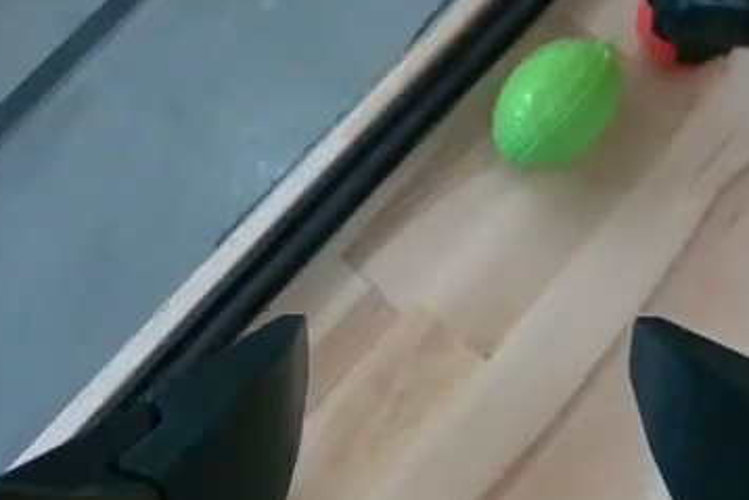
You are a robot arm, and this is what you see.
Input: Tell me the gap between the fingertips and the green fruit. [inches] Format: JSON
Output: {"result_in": 8.1}
